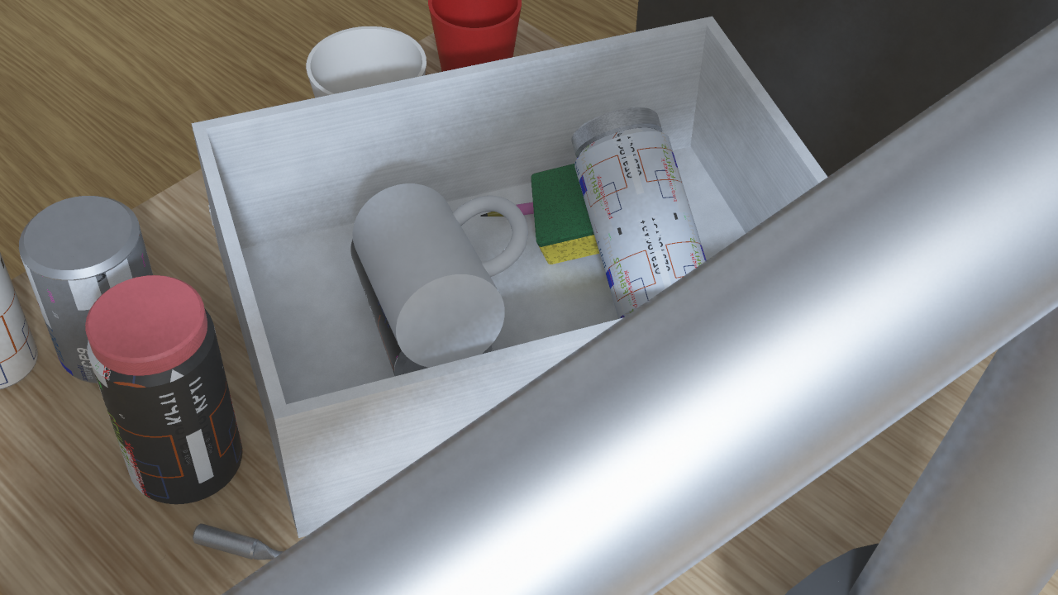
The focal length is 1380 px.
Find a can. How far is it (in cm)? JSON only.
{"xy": [79, 267], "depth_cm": 84.4}
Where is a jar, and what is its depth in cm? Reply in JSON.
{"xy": [636, 205], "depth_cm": 89.6}
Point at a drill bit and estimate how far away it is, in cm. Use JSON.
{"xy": [232, 543], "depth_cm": 82.9}
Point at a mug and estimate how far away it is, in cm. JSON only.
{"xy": [435, 270], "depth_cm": 78.7}
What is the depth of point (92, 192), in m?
2.153
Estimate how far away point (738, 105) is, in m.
0.981
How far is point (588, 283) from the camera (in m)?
0.987
